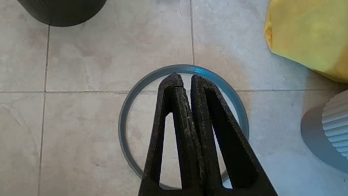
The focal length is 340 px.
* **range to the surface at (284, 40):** 65.5 centimetres
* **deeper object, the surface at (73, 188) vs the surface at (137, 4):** the surface at (137, 4)
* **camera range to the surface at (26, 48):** 68.1 centimetres
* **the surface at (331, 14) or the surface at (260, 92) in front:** the surface at (331, 14)
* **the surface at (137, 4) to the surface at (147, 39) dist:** 8.6 centimetres
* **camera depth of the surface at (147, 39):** 70.4 centimetres
